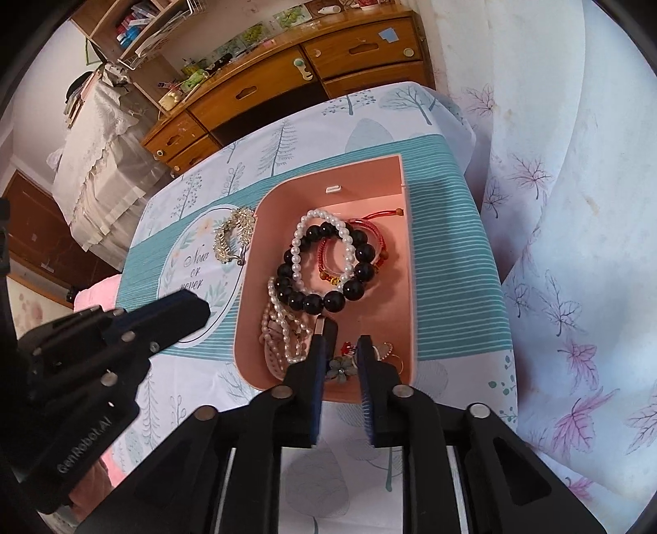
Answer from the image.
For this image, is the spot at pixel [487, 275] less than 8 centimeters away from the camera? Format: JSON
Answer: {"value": false}
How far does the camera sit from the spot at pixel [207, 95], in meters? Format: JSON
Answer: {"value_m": 0.622}
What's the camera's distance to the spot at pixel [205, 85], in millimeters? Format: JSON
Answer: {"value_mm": 627}
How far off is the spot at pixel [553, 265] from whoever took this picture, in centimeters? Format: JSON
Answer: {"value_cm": 20.9}
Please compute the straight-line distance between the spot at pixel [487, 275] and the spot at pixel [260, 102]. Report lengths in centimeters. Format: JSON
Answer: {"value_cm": 90.6}
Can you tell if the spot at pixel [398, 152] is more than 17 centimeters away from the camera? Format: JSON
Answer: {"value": true}
